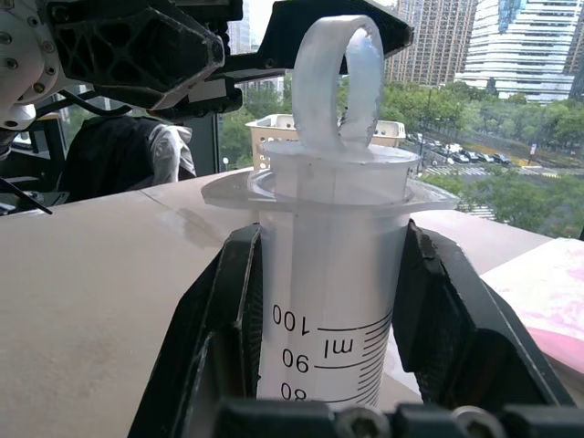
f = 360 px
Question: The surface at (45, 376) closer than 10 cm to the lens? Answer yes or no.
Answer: no

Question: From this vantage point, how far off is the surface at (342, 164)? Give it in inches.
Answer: Approximately 2.9 in.

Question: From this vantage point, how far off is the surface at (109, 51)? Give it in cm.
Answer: It's about 11.6 cm away.

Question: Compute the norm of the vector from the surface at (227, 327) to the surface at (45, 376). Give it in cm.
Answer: Somewhere around 27.6 cm.

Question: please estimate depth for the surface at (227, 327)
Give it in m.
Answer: Maybe 0.061 m.

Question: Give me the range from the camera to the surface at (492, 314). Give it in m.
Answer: About 0.061 m from the camera.

